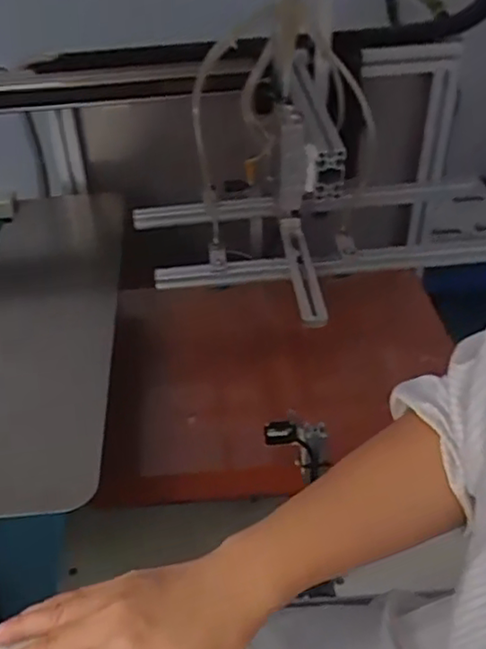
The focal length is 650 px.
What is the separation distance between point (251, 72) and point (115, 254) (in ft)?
1.40

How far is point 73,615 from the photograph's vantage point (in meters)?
0.38

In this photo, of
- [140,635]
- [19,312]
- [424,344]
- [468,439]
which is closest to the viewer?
[140,635]

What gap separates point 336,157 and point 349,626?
476 mm

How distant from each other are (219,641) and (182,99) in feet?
2.79

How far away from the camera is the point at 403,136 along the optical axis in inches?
44.08

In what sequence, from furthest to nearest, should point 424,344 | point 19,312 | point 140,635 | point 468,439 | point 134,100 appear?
point 19,312 > point 134,100 > point 424,344 > point 468,439 > point 140,635

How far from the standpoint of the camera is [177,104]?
3.403 ft

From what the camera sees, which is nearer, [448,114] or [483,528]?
[483,528]

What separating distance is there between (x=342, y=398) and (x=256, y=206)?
29.6 cm

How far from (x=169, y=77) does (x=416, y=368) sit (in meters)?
0.57

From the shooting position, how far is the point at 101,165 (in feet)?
3.83

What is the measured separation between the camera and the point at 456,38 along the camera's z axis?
3.453 ft

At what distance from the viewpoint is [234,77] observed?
3.231 feet

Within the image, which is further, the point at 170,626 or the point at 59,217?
the point at 59,217

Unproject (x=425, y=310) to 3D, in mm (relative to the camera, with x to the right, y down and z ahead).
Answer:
(252, -19, 922)

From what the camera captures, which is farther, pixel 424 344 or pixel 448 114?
pixel 448 114

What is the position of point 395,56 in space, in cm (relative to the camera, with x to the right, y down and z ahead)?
(23.5, -41.4, 104.6)

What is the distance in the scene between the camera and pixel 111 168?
117.6 centimetres

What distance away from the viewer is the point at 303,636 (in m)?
0.54

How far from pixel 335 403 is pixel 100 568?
40.6 cm

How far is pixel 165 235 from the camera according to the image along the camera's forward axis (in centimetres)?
100.2

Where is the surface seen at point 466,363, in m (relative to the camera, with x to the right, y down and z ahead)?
(0.141, 0.026, 0.421)
